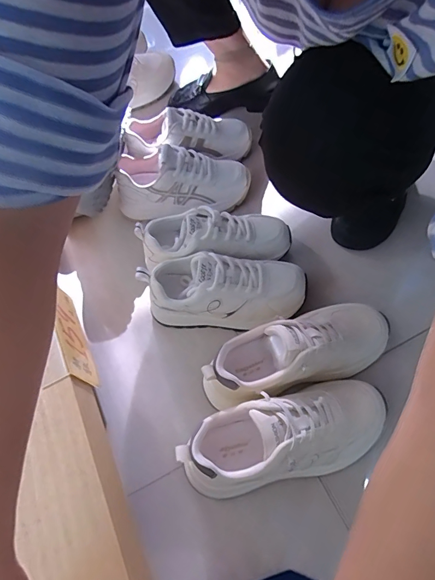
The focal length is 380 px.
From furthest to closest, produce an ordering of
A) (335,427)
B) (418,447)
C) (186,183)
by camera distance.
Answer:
(186,183), (335,427), (418,447)

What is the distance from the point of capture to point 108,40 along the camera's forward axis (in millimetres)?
210

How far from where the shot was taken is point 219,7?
0.619 m

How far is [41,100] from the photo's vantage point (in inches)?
7.71

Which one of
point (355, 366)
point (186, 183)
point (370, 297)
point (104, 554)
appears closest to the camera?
point (104, 554)

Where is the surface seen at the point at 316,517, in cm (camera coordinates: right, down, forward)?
(11.7, 26.8, 44.9)

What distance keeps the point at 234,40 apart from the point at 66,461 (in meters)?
0.689

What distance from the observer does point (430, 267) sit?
52.2 cm

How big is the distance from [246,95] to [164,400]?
1.901ft

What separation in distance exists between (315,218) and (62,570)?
0.569m

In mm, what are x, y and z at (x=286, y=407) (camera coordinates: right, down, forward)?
(76, 129, 420)

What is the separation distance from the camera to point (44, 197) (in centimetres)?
22.5

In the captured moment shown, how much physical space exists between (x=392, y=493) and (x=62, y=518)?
331mm

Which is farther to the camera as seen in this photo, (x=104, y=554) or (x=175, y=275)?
(x=175, y=275)

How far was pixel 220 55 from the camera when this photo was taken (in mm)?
663

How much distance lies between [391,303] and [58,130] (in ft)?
1.557

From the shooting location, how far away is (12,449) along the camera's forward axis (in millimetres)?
253

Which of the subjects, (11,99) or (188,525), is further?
(188,525)

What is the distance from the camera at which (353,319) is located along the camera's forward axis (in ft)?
1.592

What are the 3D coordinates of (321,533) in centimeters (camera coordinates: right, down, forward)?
(12.0, 28.1, 44.1)

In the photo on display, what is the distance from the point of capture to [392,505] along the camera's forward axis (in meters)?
0.241

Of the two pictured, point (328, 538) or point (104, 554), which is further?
point (328, 538)

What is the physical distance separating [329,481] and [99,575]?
26.9cm
